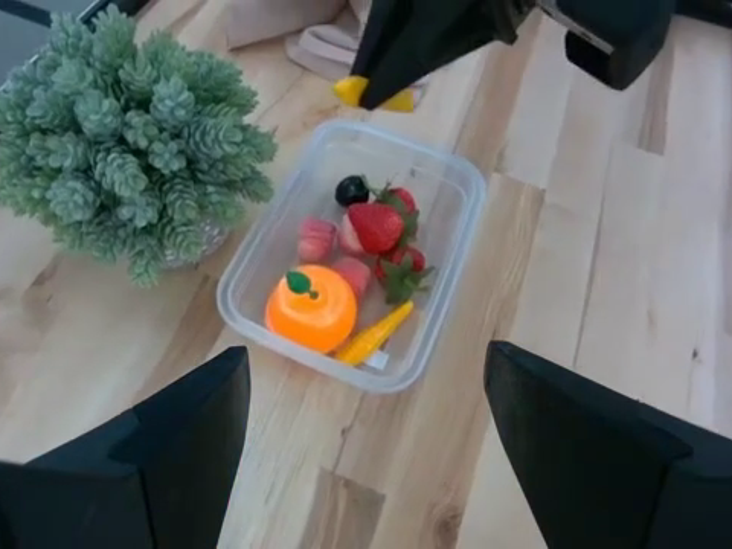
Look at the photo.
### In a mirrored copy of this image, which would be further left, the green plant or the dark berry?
the dark berry

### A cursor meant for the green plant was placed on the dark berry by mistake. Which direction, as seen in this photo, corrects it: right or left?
left

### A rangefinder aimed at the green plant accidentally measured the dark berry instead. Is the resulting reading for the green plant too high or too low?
too high

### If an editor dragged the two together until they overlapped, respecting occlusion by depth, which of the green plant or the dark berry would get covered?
the dark berry

